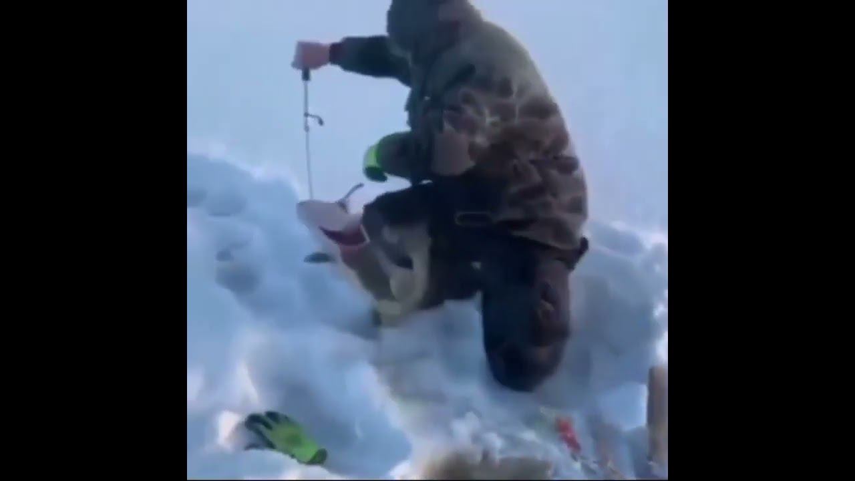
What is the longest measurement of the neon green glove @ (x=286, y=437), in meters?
0.241 meters

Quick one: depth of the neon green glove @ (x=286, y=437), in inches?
129.5 inches

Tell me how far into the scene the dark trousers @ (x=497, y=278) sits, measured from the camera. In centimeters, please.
342.0 centimeters

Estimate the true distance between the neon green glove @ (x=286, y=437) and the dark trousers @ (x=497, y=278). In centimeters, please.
73.8 centimeters

